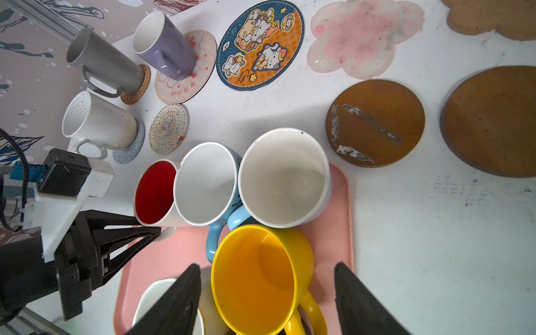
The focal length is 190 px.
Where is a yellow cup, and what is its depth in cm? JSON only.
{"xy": [263, 265], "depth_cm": 24.5}
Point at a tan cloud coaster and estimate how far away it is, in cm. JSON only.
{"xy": [475, 16], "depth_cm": 22.3}
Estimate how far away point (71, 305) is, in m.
0.180
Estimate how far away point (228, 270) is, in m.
0.187
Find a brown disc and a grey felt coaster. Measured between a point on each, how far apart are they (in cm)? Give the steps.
Brown disc: at (375, 119), depth ≈ 23.5 cm
Grey felt coaster: at (123, 155), depth ≈ 43.0 cm
Offset in the image plane ≈ 46.4 cm
Depth offset = 43.0 − 23.5 = 19.5 cm
Total distance = √(offset in the image plane² + depth offset²) = √(46.4² + 19.5²) = 50.3 cm
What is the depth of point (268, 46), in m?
0.342
